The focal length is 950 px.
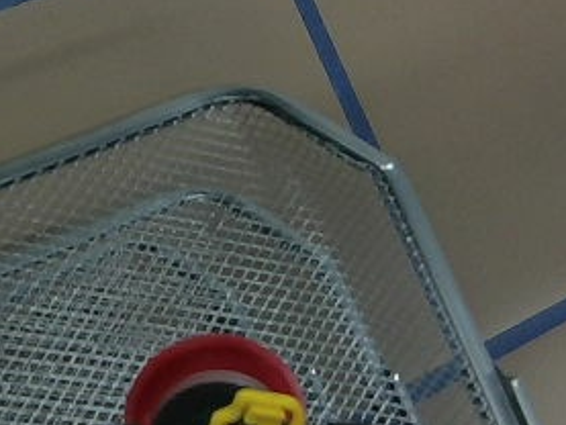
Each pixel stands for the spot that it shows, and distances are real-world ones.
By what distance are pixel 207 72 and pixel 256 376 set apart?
9.94 inches

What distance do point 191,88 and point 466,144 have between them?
142mm

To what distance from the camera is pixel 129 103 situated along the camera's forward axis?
0.42 meters

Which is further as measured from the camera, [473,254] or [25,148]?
[473,254]

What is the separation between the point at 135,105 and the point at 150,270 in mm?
75

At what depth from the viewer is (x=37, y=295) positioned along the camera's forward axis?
15.32 inches

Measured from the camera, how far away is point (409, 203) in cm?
24.9

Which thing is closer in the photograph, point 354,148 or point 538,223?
point 354,148

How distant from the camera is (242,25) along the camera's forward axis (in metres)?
0.45

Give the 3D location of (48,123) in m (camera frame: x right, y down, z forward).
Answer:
(-0.102, -0.038, 0.404)

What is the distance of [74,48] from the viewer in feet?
1.35

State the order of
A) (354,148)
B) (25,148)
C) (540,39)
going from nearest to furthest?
1. (354,148)
2. (25,148)
3. (540,39)

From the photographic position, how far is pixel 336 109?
45.7 cm

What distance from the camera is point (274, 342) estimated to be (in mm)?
424

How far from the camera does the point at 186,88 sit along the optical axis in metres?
0.43

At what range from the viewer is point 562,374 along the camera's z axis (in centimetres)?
48.2

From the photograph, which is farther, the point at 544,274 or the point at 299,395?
the point at 544,274

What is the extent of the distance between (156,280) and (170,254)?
0.045 ft

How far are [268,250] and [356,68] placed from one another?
0.10 m

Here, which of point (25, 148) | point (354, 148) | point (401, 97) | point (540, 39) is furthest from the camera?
point (540, 39)

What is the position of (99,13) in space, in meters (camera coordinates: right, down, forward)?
(-0.083, -0.090, 0.419)

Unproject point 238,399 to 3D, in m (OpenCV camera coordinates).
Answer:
(-0.008, 0.034, 0.174)

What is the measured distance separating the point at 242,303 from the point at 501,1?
0.21 meters
